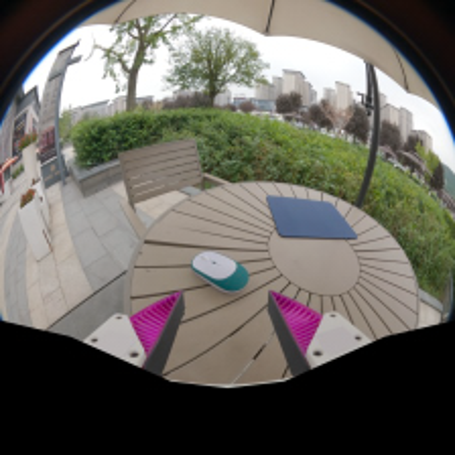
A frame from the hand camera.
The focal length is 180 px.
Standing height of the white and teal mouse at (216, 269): 1.2 inches
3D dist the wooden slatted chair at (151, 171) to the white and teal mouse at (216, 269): 30.2 inches
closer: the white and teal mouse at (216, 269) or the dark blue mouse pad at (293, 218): The white and teal mouse
